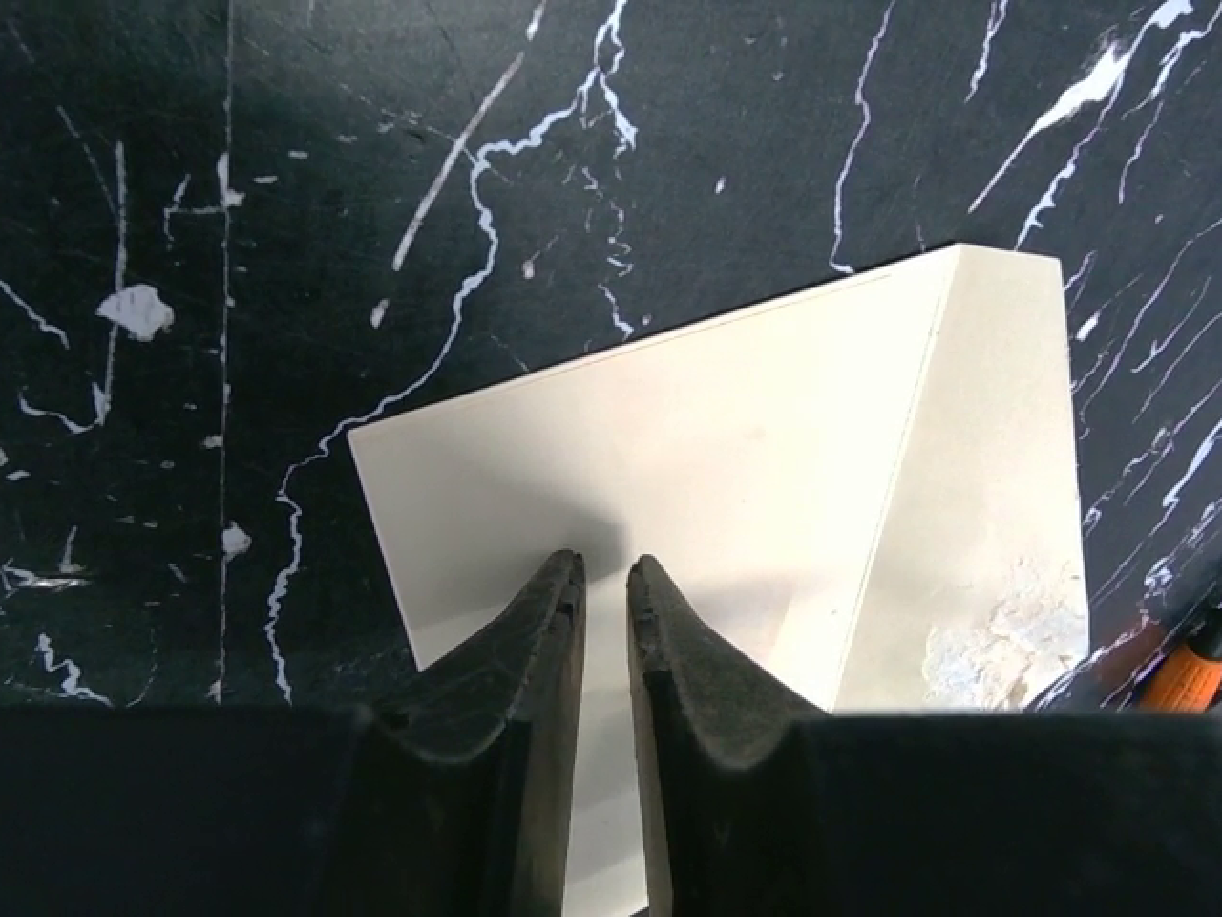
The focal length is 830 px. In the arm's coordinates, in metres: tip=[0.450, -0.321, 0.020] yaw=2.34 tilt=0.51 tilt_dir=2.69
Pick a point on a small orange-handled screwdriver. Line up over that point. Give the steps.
Small orange-handled screwdriver: at (1182, 688)
Where the gripper would land: (594, 556)
Offset right in the image ≈ 0.334 m
Offset up in the image ≈ -0.253 m
Image right, in the arm's axes = (cos(yaw), sin(yaw)) = (cos(2.34), sin(2.34)) = (-0.696, 0.718)
Image up, in the arm's axes = (-sin(yaw), cos(yaw)) = (-0.718, -0.696)
Move = offset right × image right + offset up × image up = 0.334 × (-0.696, 0.718) + (-0.253) × (-0.718, -0.696) = (-0.051, 0.416) m
Goal = tip + move = (0.450, -0.321) + (-0.051, 0.416) = (0.399, 0.095) m
Length of the move = √((-0.051)² + 0.416²) = 0.419 m
Lined up before moving (within 0.02 m)? 0.419 ≥ 0.02, so no
